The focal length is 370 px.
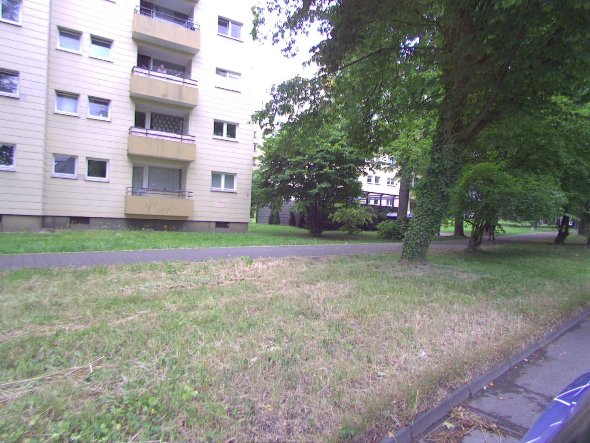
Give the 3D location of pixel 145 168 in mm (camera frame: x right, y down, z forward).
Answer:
(-7523, -2565, 17859)

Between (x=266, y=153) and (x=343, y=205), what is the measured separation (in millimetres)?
5765

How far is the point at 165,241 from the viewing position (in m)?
12.6

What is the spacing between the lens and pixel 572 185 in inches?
519

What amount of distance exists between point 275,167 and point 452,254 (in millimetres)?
9235

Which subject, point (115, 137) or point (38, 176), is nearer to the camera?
point (38, 176)

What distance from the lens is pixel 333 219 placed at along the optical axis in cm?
2339

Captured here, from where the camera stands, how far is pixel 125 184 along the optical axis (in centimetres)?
1653

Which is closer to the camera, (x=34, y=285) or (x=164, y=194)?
(x=34, y=285)

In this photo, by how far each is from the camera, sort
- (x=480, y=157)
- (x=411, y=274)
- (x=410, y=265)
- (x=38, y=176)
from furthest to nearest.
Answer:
1. (x=38, y=176)
2. (x=480, y=157)
3. (x=410, y=265)
4. (x=411, y=274)

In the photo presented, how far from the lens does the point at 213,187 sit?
62.3ft

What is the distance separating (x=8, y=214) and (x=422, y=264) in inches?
566

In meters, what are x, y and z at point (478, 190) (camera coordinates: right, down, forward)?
(5.37, -0.87, 11.11)

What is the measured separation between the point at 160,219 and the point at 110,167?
3.23m

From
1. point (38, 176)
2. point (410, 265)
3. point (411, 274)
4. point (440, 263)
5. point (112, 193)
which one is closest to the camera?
point (411, 274)

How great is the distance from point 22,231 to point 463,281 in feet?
48.2

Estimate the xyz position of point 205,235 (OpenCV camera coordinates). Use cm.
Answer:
(-389, 57, 1557)

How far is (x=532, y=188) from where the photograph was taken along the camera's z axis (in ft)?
34.2

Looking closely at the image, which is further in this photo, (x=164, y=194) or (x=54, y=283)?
(x=164, y=194)

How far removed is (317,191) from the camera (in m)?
17.3

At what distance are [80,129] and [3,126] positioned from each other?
3.00 metres

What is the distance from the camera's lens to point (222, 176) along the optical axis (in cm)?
1927

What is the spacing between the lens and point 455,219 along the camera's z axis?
11.5 meters
